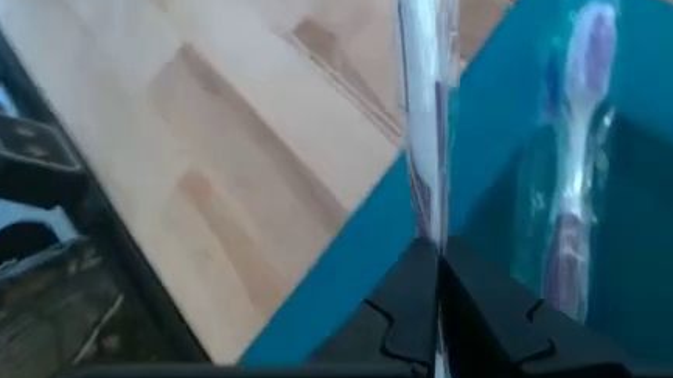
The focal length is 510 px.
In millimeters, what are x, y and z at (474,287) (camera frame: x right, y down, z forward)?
(22, 15, 77)

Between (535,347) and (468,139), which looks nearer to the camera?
(535,347)

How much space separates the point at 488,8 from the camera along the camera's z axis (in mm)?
225

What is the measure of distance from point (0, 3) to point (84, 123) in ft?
0.53

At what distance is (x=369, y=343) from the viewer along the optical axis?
0.06m

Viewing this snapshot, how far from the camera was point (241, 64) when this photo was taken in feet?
0.93

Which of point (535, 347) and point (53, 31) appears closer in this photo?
point (535, 347)

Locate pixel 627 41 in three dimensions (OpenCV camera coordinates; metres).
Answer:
(0.092, -0.047, 0.147)

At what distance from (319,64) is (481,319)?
211 mm

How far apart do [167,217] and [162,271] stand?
1.13 inches

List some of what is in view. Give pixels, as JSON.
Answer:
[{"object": "wrapped toothbrush", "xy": [421, 75]}]

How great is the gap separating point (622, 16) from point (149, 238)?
24.2cm

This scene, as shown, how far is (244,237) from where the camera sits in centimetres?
25.1

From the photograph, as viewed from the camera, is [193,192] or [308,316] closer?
[308,316]

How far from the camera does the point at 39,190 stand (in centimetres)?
28.2

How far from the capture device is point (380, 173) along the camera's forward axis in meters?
0.23

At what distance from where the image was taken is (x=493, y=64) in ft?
0.50

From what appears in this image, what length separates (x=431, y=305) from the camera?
0.234 feet
